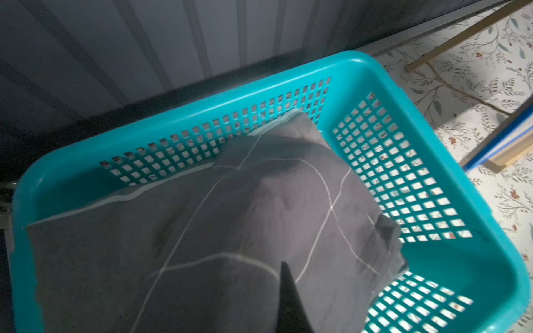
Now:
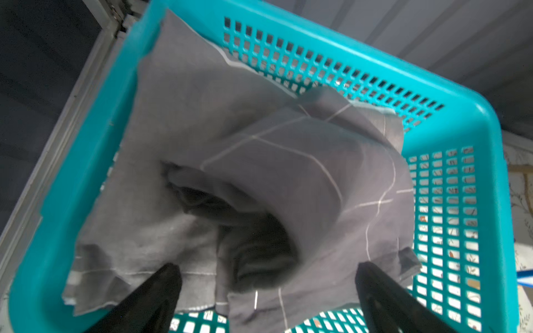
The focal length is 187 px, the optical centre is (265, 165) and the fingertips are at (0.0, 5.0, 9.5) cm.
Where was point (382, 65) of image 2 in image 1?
[259, 92]
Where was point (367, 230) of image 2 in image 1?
[342, 233]
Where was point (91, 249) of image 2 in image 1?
out of view
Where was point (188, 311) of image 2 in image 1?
out of view
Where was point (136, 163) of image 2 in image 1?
out of view
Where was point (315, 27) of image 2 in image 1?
[181, 110]
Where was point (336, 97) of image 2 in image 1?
[241, 142]
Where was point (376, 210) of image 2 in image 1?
[334, 216]
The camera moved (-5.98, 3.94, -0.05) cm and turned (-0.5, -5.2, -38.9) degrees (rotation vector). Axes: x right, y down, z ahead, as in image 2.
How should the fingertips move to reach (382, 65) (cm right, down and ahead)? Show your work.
In image 1: (259, 92)
Lens distortion: small
With the camera's turn undone = (259, 92) rotated by (0.5, 5.2, 38.9) degrees = (323, 108)
Disparity in x = 323 - 382 = -59 px
Pixels from centre = 323 - 265 = 58 px
Depth = (focal length · move right - pixels from centre · move ahead) / disparity = (187 · (-5.98) - 58 · (-0.05)) / (-59) = (-1118.26 - (-2.9)) / (-59) = -1115.36 / (-59) = 18.9 cm
Right of the camera ≈ 11.8 cm
Down from the camera ≈ -9.5 cm
From the fingertips = (right, down, depth) - fingertips = (11.8, -9.5, 18.9) - (0.0, 5.0, 9.5) = (11.8, -14.5, 9.4) cm
If I closed now, would that point be between the fingertips? no
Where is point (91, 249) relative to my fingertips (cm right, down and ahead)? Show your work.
In image 1: out of view, so can't triangulate
Depth by eye ≈ 11.0 cm
Right of the camera ≈ -10.3 cm
Down from the camera ≈ 4.6 cm
From the fingertips = (right, down, depth) - fingertips = (-10.3, 4.6, 11.0) - (0.0, 5.0, 9.5) = (-10.3, -0.4, 1.5) cm
If I closed now, would that point be between the fingertips? no
